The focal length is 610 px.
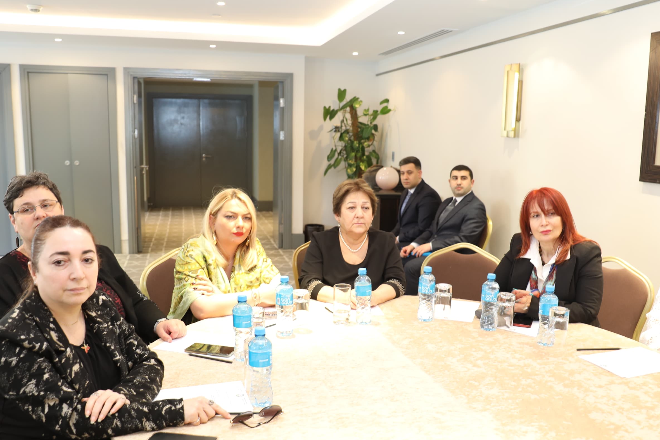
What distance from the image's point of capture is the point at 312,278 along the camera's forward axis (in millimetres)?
3333

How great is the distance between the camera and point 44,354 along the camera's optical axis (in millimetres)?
1675

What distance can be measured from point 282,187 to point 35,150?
339cm

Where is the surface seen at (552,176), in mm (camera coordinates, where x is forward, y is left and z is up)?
(4949, -1840, 359)

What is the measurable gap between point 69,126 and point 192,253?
6268mm

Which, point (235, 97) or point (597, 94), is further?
point (235, 97)

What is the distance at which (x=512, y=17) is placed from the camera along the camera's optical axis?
5489 millimetres

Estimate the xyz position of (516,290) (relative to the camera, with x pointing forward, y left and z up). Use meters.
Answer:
(2.89, -0.90, -0.34)

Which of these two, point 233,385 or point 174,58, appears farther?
point 174,58

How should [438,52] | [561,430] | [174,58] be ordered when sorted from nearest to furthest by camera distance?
[561,430] → [438,52] → [174,58]

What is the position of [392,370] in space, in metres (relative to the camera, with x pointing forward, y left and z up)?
(2.11, -0.22, -0.53)

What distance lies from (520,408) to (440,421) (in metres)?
0.28

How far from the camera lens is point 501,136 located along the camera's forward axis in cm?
570

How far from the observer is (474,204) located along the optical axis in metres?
5.64

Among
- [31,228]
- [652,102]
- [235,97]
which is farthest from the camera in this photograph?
[235,97]

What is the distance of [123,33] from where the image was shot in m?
7.55

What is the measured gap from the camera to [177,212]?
1360cm

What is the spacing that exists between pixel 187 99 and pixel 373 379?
43.0 ft

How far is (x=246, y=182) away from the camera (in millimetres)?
15002

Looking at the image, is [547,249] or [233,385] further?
[547,249]

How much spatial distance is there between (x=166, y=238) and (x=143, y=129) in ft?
5.86

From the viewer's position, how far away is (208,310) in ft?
9.32

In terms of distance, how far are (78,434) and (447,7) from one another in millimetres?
4637
